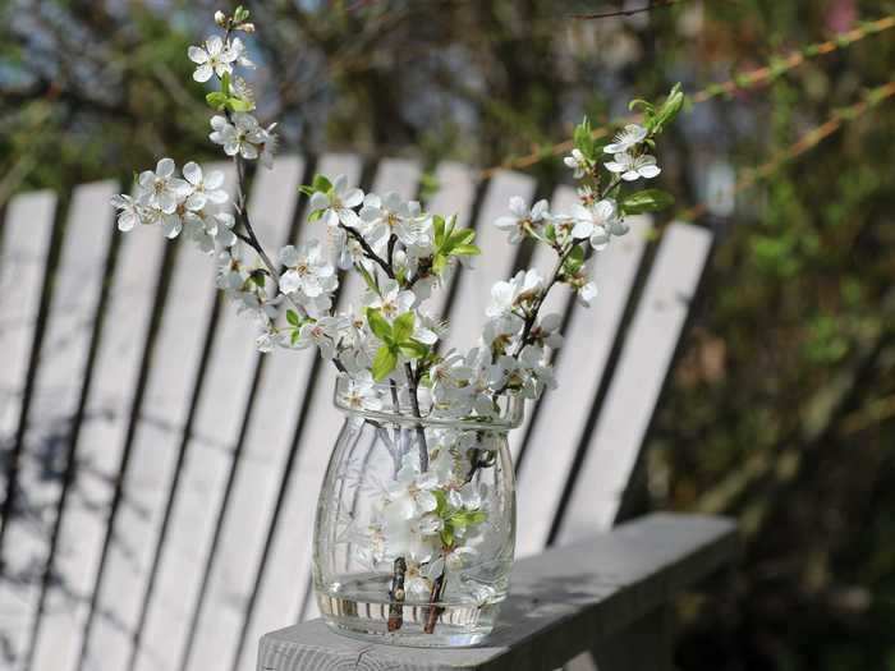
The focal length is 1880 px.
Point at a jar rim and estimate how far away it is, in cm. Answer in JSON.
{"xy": [425, 407], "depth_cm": 92.5}
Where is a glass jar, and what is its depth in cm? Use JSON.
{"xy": [416, 518], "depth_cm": 88.3}
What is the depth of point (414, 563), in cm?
90.1
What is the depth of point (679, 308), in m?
1.357
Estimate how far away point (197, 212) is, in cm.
91.0
